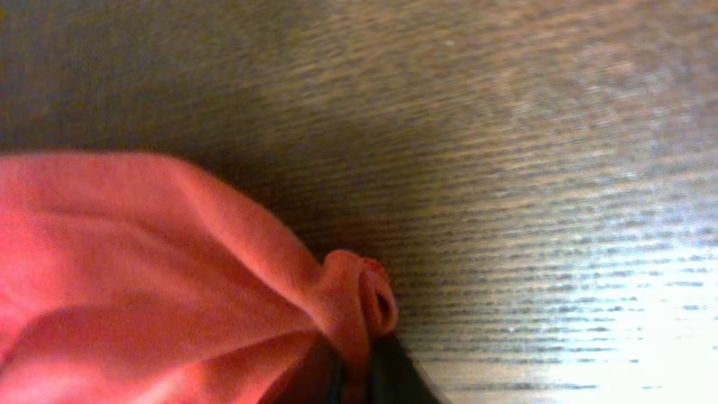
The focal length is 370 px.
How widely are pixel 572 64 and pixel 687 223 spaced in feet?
0.134

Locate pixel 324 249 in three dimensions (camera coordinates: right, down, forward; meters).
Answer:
(-0.008, 0.013, 0.098)

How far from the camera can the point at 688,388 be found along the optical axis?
3.18 inches

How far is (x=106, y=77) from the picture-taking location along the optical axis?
0.105 m

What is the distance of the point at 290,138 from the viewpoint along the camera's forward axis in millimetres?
94

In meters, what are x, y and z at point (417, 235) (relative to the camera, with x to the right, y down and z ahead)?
(0.015, 0.008, 0.090)

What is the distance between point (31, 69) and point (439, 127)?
0.125 metres

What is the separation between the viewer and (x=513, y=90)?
3.10 inches

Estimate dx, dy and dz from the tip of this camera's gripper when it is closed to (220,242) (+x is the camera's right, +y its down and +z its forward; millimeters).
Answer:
(-37, -23, 5)

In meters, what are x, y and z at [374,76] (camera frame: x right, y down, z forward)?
(0.004, -0.029, 0.086)

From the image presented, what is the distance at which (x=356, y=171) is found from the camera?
0.091 meters

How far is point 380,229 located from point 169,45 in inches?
2.97

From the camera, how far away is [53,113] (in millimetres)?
113

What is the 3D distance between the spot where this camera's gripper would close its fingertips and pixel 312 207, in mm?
35

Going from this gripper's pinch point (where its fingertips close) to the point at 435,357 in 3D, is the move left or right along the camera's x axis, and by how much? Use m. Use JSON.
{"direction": "right", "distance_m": 0.021}

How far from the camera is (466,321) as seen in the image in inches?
3.59

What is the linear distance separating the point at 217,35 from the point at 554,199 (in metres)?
0.092

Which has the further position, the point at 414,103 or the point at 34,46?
the point at 34,46

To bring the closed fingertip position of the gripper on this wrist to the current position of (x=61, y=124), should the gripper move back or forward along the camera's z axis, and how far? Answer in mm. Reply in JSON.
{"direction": "forward", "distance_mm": 18}

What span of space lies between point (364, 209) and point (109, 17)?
9.0 cm

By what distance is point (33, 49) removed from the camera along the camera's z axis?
0.110 m

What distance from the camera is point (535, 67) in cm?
7.7

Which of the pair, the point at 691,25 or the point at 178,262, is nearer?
the point at 691,25

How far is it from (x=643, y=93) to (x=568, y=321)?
0.052m
